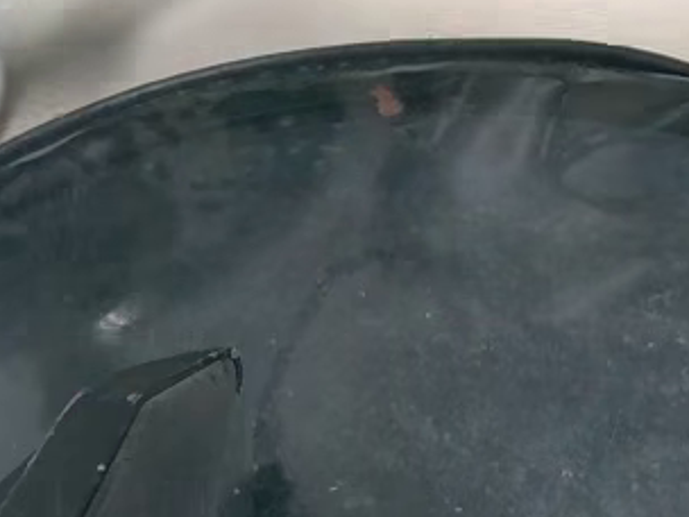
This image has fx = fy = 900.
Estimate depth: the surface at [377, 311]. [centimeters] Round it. 13
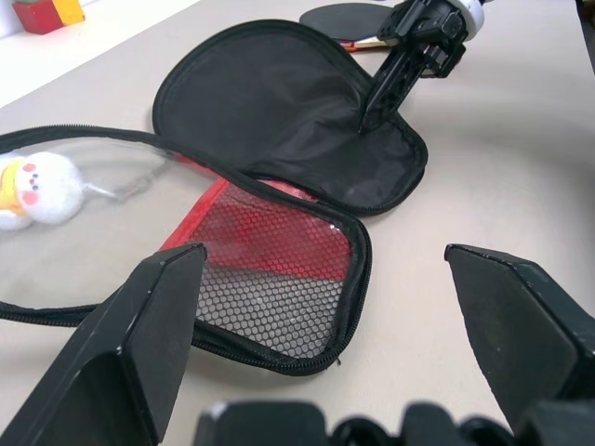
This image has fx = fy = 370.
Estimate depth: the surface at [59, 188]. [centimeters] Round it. 28
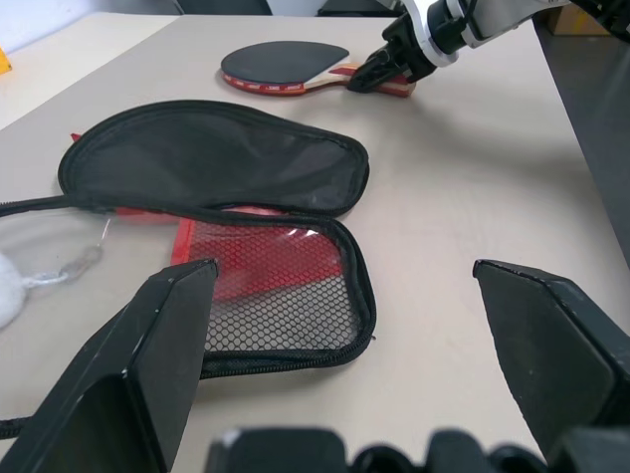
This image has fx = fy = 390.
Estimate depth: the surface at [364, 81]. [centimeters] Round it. 45
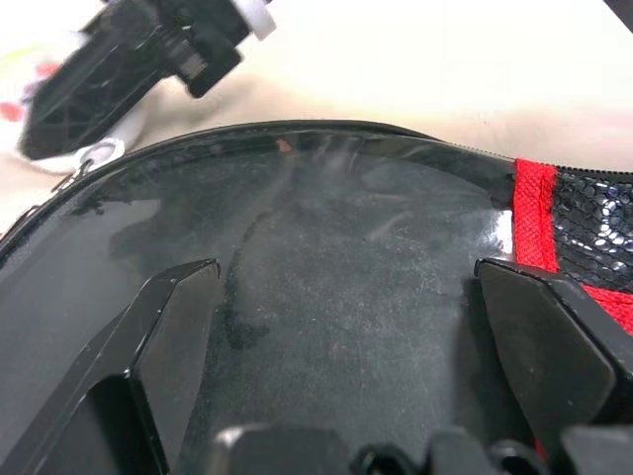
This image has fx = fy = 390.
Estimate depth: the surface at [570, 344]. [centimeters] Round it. 7
